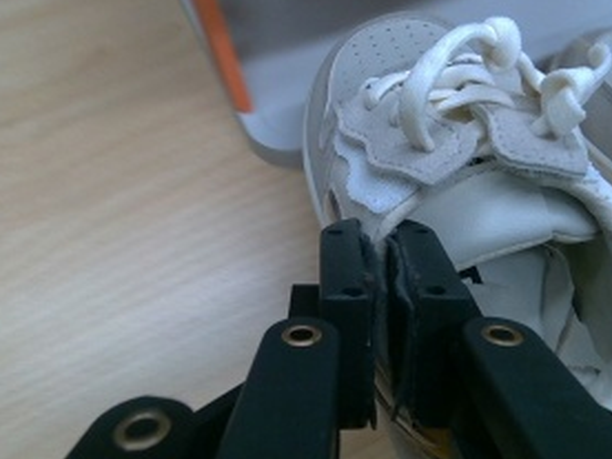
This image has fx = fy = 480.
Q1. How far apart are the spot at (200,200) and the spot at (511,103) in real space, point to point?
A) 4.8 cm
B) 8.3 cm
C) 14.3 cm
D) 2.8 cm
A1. C)

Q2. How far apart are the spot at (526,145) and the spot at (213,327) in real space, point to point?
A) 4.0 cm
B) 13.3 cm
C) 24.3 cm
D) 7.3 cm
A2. B)

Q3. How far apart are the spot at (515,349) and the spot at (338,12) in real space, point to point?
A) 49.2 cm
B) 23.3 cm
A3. B)

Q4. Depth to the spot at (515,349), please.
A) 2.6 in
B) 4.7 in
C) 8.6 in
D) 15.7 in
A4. A)

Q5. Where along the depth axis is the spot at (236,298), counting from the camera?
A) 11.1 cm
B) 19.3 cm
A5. B)

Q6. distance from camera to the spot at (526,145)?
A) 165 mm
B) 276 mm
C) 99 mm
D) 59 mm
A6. C)

